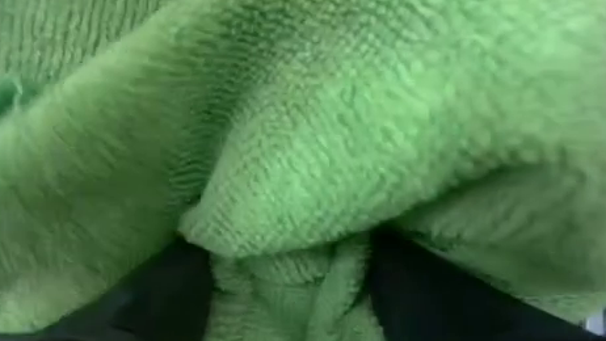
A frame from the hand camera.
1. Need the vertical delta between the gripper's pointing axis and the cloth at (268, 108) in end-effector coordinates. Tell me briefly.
A correction of 0.040m up.
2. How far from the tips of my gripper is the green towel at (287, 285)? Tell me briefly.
About 0.019m.
